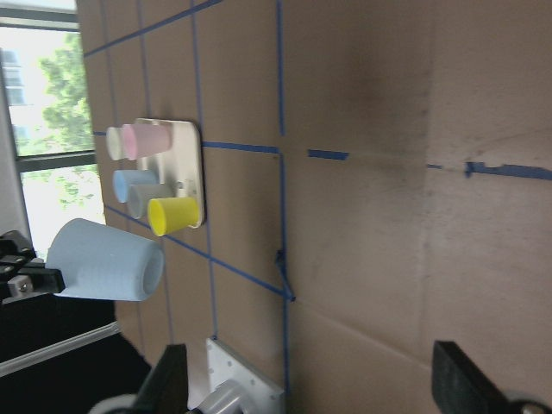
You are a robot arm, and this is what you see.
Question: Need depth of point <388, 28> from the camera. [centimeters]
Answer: approximately 43.0cm

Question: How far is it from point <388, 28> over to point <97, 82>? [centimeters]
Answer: approximately 102.4cm

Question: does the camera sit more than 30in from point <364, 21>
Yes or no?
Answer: no

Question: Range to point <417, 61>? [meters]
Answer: approximately 0.413m

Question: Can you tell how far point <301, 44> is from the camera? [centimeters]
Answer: approximately 53.0cm

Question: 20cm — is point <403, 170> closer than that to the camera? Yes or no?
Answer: no

